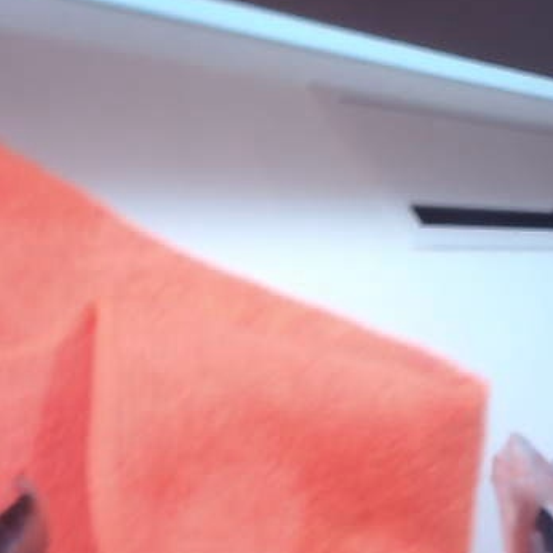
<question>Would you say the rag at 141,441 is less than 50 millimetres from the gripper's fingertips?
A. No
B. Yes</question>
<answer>A. No</answer>
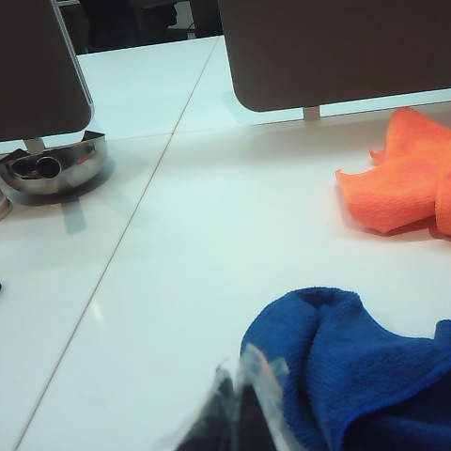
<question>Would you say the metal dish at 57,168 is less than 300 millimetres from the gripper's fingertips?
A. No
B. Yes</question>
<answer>A. No</answer>
